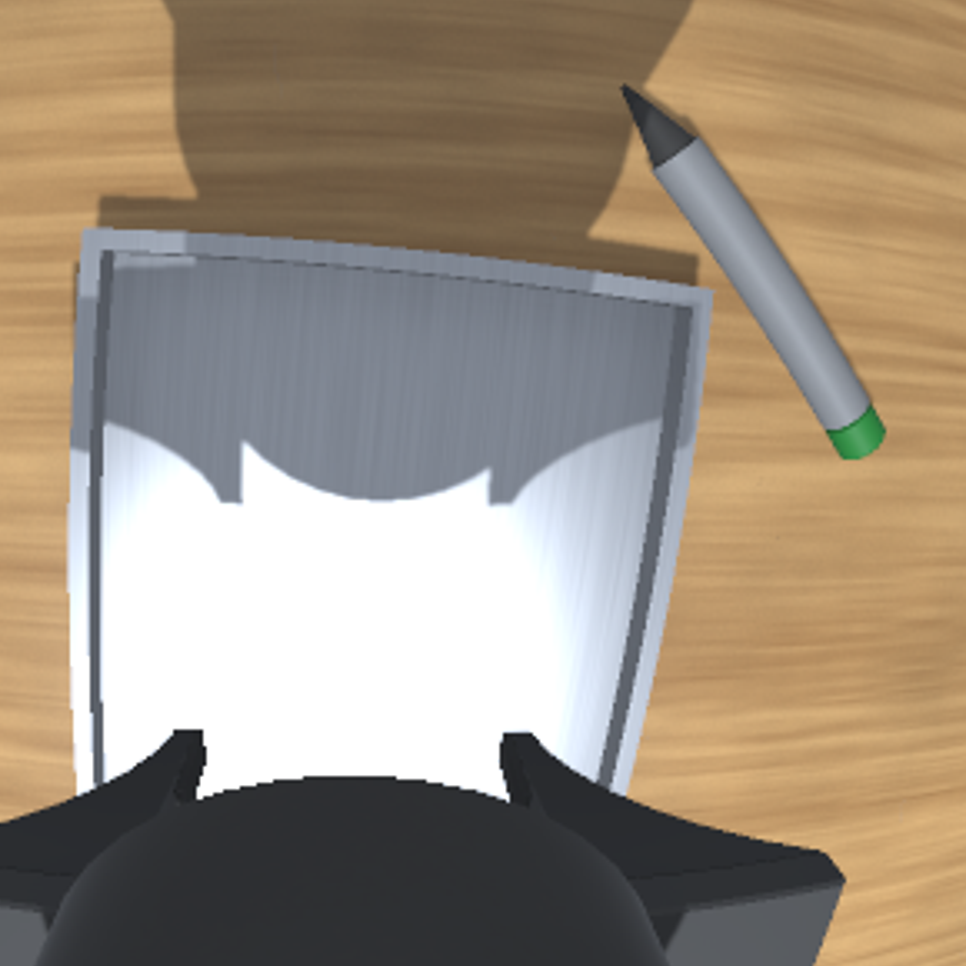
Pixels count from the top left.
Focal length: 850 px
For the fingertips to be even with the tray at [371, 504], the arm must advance 53 mm.
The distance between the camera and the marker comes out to 152 mm.
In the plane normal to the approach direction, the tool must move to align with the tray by 4 mm right and 24 mm up.
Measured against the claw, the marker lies right.
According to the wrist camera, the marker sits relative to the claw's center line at 71 mm up.
